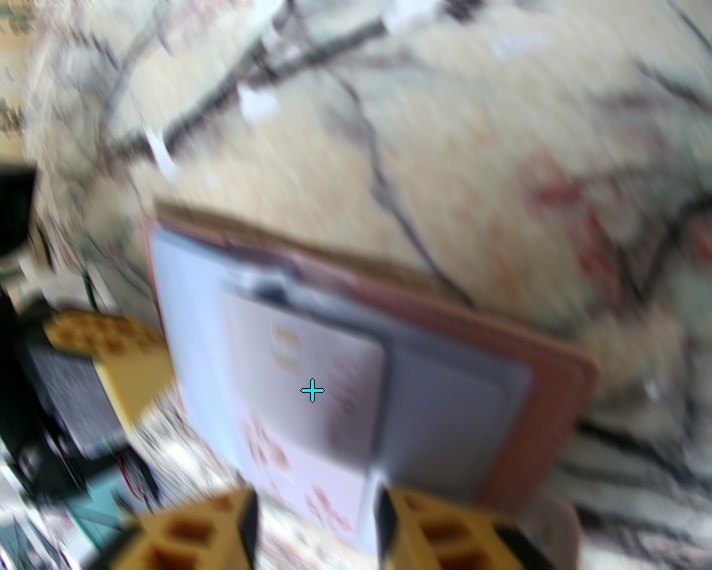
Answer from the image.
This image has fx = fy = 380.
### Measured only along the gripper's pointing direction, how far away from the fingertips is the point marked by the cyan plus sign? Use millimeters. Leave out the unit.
16

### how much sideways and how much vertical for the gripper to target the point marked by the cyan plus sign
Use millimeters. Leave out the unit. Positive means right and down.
[-5, -16]

